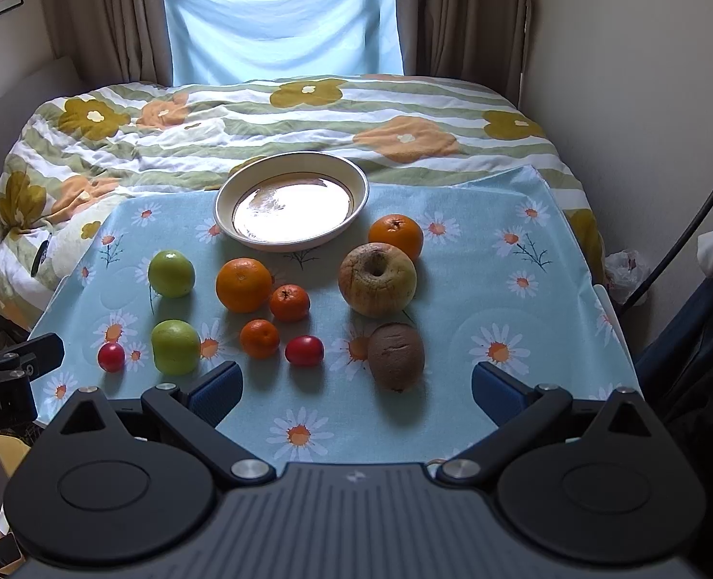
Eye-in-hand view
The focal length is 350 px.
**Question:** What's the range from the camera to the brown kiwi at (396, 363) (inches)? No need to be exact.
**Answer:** 11 in.

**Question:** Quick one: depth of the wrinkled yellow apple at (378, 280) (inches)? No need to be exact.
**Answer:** 13 in.

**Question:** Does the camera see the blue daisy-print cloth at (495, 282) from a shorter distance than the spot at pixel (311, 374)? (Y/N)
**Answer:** N.

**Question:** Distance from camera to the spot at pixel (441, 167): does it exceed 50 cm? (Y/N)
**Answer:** Y.

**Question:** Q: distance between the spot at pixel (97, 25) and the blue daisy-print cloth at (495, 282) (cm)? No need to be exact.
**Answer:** 189 cm.

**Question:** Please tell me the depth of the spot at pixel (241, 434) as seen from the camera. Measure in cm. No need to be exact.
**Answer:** 28 cm.

